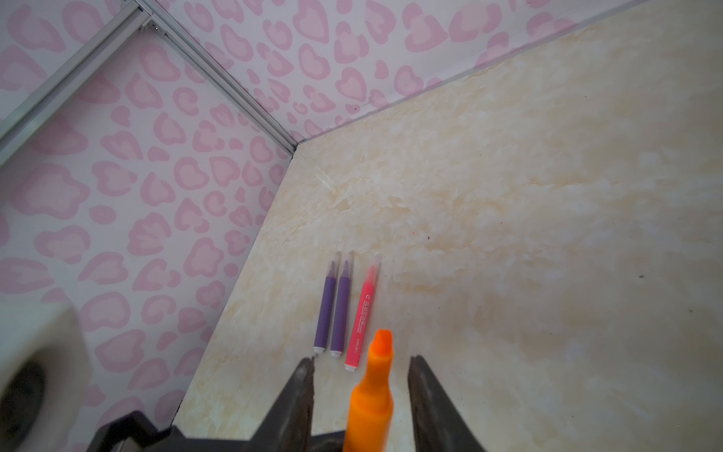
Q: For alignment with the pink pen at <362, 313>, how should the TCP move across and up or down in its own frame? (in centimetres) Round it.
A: 1 to the right, 15 down
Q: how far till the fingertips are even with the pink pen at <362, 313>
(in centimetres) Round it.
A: 18
